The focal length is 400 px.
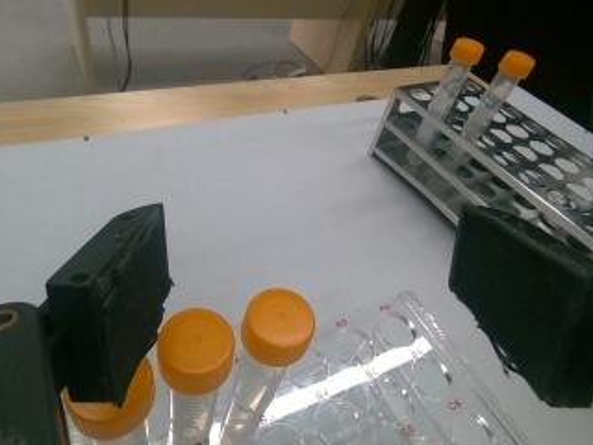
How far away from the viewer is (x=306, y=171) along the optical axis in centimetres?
36.8

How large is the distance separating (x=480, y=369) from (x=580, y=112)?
1.12 metres

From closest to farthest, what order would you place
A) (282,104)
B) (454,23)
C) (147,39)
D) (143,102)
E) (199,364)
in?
1. (199,364)
2. (143,102)
3. (282,104)
4. (454,23)
5. (147,39)

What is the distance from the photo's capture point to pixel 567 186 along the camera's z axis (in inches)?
11.64

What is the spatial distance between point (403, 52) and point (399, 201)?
4.309ft

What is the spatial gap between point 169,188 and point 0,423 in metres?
0.29

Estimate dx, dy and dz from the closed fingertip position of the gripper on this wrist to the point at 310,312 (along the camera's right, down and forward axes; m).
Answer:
(0.002, 0.025, 0.007)

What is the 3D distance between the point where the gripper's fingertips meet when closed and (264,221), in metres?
0.20

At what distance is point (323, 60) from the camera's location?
202.2 cm

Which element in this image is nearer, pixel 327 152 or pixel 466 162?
pixel 466 162

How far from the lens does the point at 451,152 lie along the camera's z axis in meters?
0.34

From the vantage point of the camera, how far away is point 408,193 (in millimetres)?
375

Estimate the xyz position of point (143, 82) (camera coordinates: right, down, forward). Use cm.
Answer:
(-67.9, -62.0, 173.5)

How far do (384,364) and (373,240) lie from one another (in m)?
0.16

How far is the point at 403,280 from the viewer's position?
30.1cm

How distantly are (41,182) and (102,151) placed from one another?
5.7cm

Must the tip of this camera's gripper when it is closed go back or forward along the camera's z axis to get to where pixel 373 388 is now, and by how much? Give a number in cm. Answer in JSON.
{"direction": "forward", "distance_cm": 5.1}

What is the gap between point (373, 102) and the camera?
0.49m

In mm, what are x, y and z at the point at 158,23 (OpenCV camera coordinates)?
(-775, -1117, 2194)

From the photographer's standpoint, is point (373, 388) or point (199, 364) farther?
point (373, 388)

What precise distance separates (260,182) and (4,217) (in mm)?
190

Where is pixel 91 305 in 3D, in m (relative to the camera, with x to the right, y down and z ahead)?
(-0.032, 0.013, 0.060)

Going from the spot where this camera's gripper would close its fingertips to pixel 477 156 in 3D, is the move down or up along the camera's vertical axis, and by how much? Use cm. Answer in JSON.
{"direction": "up", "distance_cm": 5.1}

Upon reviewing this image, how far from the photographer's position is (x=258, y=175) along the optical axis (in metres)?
0.35

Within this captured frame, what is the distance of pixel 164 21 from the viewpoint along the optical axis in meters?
2.22

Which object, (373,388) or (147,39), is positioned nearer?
(373,388)

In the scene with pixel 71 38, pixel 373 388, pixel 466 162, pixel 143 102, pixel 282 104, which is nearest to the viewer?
pixel 373 388
